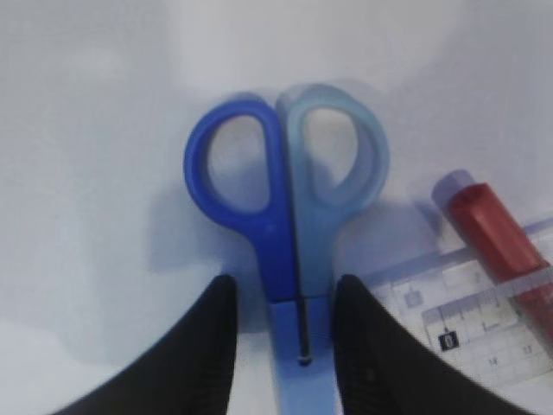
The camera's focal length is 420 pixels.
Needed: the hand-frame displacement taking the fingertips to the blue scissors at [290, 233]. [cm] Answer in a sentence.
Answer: To bring the fingertips to the blue scissors at [290, 233], the gripper must move 0.1cm to the right, 2.3cm up and 0.0cm back.
